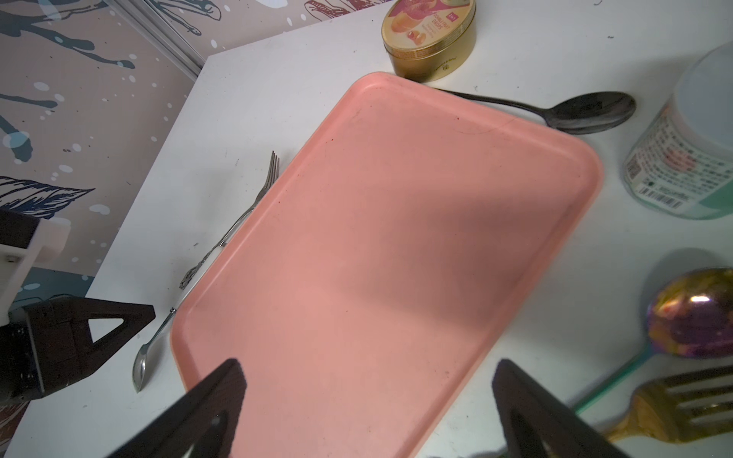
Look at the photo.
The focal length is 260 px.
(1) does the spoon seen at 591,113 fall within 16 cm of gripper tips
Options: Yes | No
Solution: No
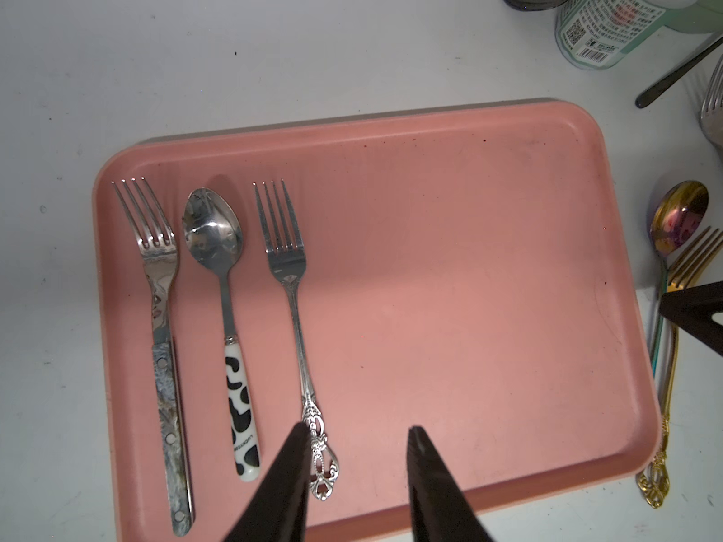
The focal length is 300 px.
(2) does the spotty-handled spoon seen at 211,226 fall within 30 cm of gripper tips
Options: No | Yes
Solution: Yes
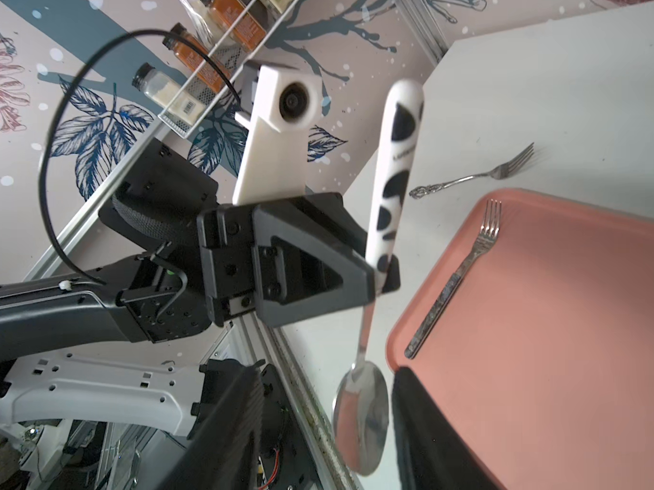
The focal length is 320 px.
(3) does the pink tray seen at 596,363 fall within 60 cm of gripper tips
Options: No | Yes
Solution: Yes
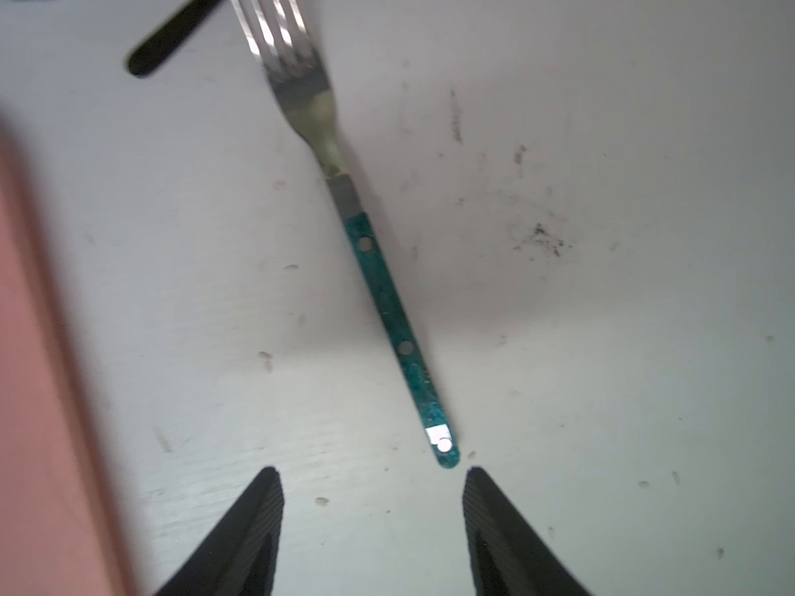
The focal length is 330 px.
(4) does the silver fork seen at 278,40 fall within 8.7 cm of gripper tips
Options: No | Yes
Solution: No
